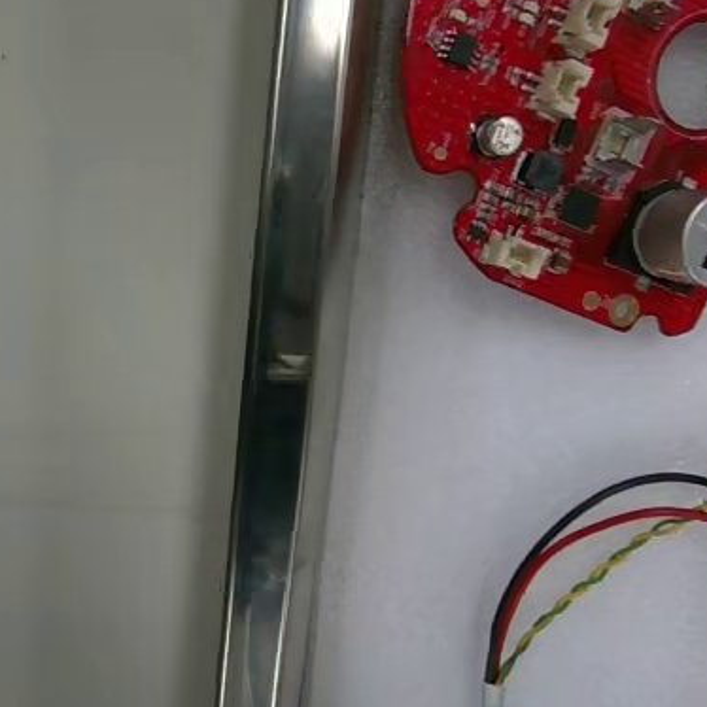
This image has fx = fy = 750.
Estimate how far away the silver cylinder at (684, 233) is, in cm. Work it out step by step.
Real span ≈ 1.5 cm
Opposite edges: (684, 189), (684, 282)
Apparent span = 282 - 189 = 93 px
Depth = focal length * real span / apparent span = 750 * 1.5 / 93 = 12.1 cm
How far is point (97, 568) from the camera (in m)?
0.17
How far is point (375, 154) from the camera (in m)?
0.14
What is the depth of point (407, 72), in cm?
12.9
